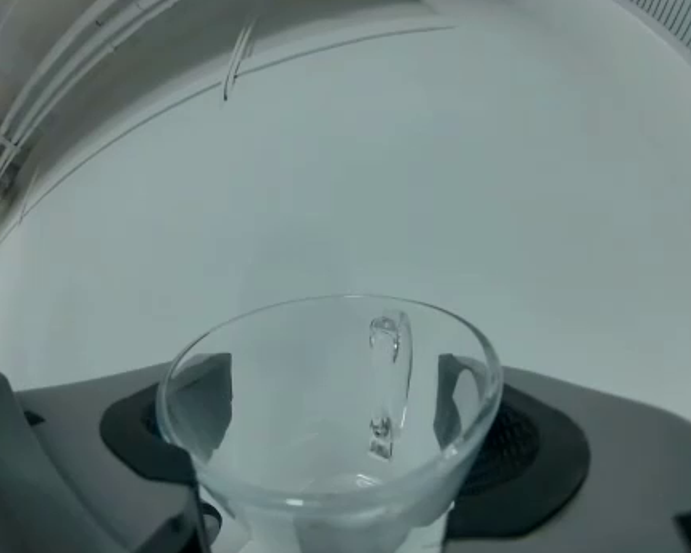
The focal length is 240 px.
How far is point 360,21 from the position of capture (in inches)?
27.13

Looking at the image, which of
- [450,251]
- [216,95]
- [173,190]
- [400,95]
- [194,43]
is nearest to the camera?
[450,251]

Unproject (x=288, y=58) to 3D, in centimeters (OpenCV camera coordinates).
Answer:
(-20.2, -78.1, 64.7)

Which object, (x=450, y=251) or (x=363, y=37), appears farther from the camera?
(x=363, y=37)

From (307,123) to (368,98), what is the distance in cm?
17.8

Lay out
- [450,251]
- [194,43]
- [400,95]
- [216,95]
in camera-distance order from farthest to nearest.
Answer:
[194,43], [216,95], [400,95], [450,251]

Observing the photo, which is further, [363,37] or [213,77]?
[213,77]

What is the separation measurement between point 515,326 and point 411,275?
20.0 cm

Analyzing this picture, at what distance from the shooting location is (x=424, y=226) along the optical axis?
43.3 cm

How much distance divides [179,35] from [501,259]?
2.05 metres

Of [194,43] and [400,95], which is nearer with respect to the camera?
[400,95]

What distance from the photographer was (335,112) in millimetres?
538

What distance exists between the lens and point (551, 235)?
0.38 meters

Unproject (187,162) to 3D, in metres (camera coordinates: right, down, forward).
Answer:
(-0.486, -0.339, 0.603)

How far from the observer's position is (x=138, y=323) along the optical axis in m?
0.51

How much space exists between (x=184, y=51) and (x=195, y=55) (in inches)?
8.59

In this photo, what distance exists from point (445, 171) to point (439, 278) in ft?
0.73

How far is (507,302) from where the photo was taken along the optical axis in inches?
14.89

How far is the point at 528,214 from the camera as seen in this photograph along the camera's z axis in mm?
397

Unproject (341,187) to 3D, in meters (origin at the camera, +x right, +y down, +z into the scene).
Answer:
(-0.008, -0.186, 0.483)

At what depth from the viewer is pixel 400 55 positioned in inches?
21.84

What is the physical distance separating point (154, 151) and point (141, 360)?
2.372 ft

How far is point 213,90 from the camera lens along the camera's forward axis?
688 mm
